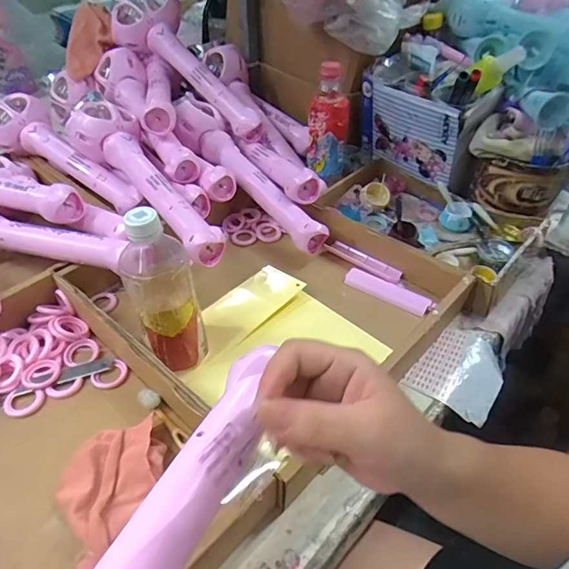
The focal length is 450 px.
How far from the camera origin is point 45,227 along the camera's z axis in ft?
1.816

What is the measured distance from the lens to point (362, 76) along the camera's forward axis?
70.9 centimetres

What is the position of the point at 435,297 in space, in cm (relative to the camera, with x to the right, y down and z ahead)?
(19.9, 1.7, 59.7)

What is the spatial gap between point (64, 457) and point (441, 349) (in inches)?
16.27

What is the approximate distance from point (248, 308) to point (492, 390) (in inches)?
11.52

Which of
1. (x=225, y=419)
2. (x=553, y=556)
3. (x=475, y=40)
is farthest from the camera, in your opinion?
(x=475, y=40)

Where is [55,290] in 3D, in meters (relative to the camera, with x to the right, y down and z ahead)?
(-0.277, 0.007, 0.546)

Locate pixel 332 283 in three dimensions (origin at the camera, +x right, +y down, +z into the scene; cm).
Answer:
(6.4, -0.1, 60.3)

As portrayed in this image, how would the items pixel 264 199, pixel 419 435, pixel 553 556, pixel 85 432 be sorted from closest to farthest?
1. pixel 419 435
2. pixel 553 556
3. pixel 85 432
4. pixel 264 199

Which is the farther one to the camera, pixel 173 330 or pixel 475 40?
pixel 475 40

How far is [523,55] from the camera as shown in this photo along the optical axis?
612mm

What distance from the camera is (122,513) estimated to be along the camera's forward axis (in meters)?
0.374

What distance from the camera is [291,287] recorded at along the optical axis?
57.9 centimetres

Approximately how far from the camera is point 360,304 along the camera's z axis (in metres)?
0.581

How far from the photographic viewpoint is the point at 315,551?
1.221ft

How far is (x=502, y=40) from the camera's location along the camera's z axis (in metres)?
0.683

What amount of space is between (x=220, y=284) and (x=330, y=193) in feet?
0.775

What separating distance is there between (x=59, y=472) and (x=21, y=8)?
5.485ft

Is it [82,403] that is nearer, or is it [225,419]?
[225,419]

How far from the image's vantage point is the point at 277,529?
1.259 ft

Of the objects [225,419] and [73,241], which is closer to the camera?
[225,419]

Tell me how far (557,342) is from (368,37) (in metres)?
0.642

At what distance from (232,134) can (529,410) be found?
30.70 inches
